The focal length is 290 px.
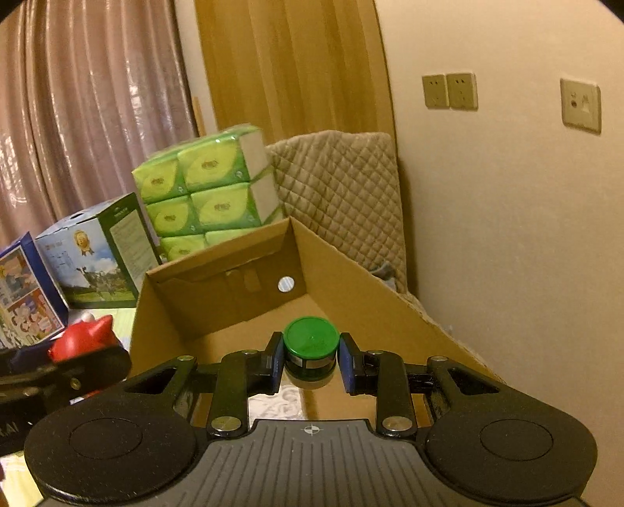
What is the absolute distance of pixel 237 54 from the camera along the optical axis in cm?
52.6

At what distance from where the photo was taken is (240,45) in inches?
20.38

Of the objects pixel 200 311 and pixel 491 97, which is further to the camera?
pixel 491 97

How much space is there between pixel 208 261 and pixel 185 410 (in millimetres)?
311

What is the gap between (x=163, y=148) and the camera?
1216 mm

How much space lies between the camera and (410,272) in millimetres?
987

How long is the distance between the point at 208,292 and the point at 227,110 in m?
0.452

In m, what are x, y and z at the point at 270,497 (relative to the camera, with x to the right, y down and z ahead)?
(-0.007, 0.038, 0.038)

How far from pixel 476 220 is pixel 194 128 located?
125.5cm

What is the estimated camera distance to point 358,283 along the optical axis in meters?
0.267

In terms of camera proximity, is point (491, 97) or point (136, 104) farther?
point (136, 104)

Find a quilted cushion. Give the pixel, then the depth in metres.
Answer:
(339, 195), 0.722 metres

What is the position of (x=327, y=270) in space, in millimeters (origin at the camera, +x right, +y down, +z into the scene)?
(19, 0, 333)

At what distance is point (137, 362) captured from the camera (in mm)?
210

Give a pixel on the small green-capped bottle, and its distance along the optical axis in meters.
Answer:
(311,345), 0.123 meters

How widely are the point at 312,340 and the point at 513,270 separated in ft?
2.153

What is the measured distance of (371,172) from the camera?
724 millimetres

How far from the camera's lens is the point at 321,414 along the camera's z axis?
275 millimetres
